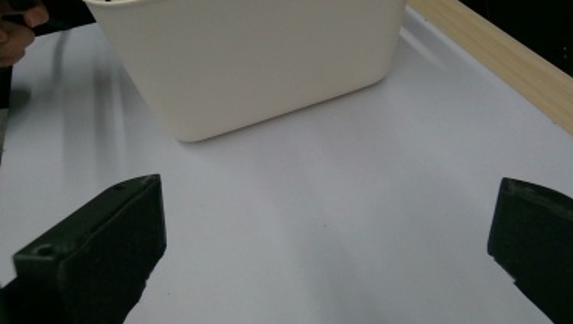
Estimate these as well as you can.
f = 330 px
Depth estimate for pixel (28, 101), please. Approx. 381 mm.
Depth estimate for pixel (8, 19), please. Approx. 320 mm.
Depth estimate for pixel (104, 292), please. Approx. 64 mm.
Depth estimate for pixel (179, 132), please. Approx. 303 mm.
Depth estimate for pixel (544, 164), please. Approx. 284 mm.
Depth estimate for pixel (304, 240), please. Approx. 258 mm.
